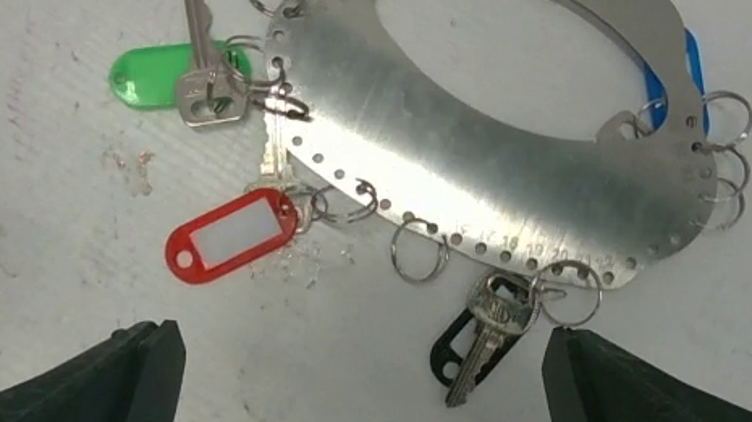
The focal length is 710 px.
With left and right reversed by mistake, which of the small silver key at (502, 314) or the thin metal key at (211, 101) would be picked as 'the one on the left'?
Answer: The small silver key
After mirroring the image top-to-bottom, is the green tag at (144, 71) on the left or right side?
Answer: Left
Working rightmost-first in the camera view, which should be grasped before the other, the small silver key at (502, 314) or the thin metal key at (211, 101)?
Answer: The small silver key
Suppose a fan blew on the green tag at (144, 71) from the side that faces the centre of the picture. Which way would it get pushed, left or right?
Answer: Left
